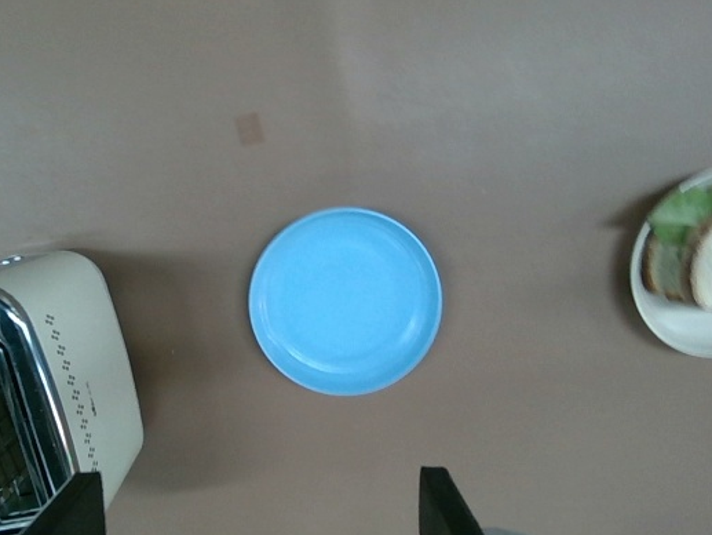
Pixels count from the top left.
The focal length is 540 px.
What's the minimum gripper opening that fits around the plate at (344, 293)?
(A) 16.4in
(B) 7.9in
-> (B)
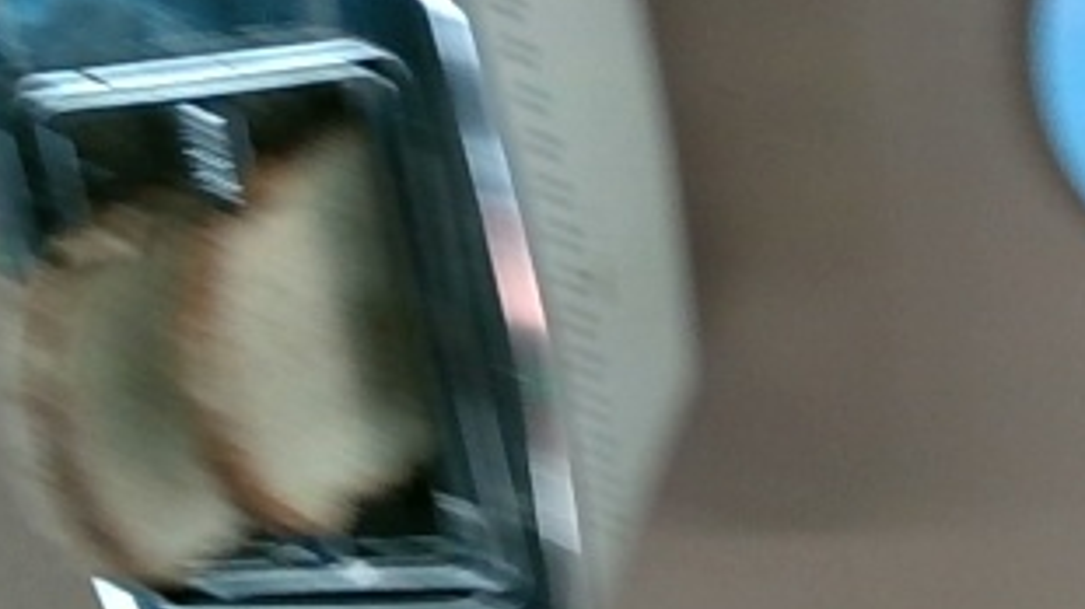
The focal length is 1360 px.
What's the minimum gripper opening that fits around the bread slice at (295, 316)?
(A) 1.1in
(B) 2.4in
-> (B)
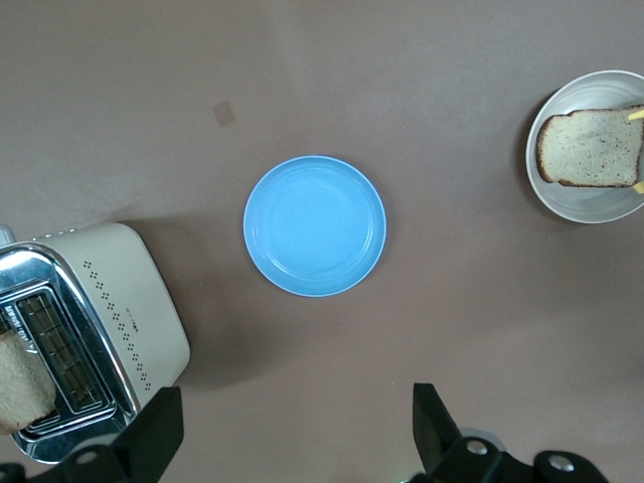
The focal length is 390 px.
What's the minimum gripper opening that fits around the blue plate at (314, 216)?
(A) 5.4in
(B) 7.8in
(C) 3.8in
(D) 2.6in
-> (B)
